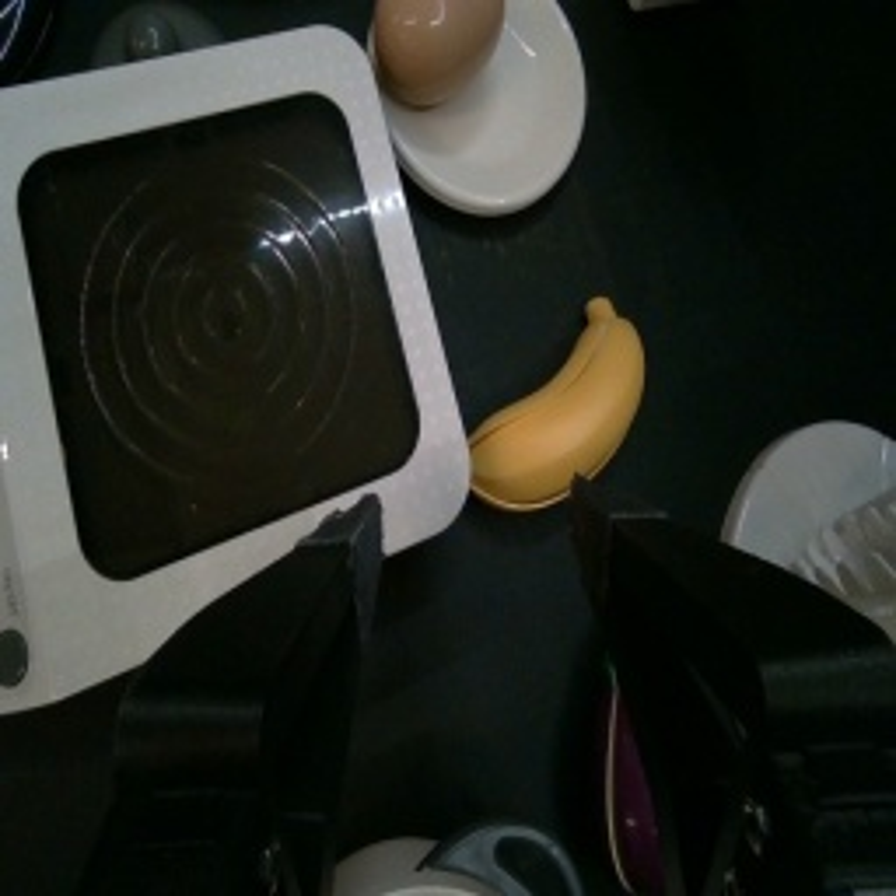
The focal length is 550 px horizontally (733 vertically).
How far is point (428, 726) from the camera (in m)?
0.210
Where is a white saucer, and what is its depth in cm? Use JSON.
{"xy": [498, 145], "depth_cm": 24.1}
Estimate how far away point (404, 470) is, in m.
0.190
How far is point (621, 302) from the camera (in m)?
0.252
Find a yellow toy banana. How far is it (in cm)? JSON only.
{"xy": [526, 456], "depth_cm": 21.4}
